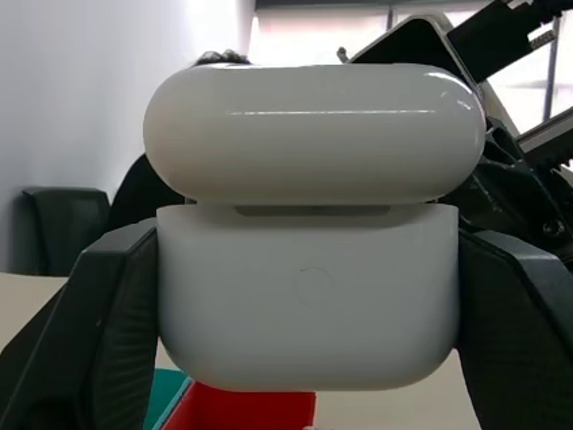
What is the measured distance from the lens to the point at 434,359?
0.287ft

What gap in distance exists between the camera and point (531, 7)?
16.9cm

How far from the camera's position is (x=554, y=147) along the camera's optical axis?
16.7 cm

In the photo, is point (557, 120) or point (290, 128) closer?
point (290, 128)

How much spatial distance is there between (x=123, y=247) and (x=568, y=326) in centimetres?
6.1

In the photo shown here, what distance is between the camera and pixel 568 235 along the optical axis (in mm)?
159

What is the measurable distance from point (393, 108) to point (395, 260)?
24mm

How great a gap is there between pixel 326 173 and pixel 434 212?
0.021m

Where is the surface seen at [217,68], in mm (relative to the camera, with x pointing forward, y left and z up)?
(83, 11, 23)

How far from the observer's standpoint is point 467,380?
8.9 centimetres

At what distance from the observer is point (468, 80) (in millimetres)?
171

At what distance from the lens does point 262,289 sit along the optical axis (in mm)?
87

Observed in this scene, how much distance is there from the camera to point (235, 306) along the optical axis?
87 mm

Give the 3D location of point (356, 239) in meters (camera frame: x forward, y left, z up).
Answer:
(0.087, -0.011, -0.004)

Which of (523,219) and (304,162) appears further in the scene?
(523,219)

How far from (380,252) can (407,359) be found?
18 mm

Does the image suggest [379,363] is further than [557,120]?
No

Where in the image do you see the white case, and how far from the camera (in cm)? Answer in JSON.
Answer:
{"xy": [309, 297], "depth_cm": 8.7}
